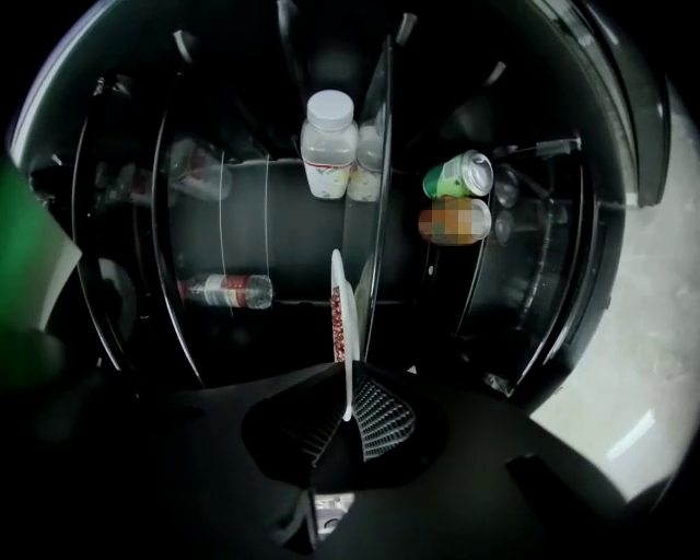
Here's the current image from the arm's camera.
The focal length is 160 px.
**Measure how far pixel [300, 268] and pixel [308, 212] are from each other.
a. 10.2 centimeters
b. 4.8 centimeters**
a. 10.2 centimeters

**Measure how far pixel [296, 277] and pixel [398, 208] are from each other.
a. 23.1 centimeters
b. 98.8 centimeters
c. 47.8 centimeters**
a. 23.1 centimeters

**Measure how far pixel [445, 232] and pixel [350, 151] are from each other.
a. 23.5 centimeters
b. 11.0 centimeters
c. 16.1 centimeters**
c. 16.1 centimeters

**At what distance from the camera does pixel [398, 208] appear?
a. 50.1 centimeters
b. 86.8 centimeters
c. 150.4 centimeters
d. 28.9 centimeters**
d. 28.9 centimeters

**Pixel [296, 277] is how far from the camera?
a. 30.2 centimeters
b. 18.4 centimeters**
a. 30.2 centimeters

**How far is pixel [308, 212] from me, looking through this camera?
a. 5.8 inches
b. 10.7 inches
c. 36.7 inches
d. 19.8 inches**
b. 10.7 inches

